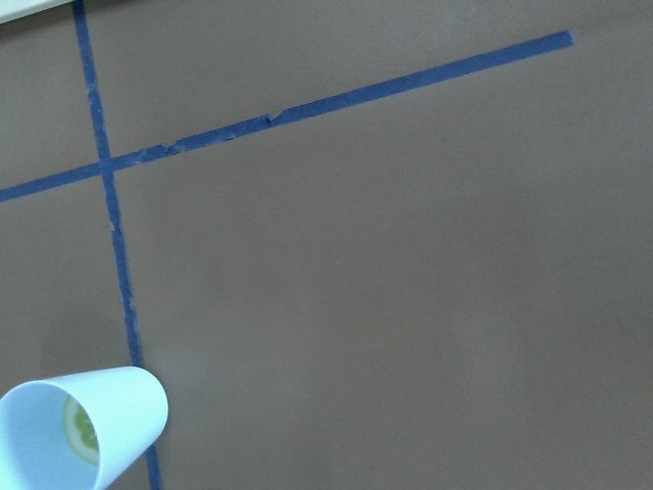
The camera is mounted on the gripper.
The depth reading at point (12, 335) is 0.36 meters.
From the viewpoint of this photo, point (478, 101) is 0.29 meters away.
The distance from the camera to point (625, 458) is 0.27 meters.
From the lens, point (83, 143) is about 0.35 meters away.
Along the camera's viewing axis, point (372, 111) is 0.31 meters out.
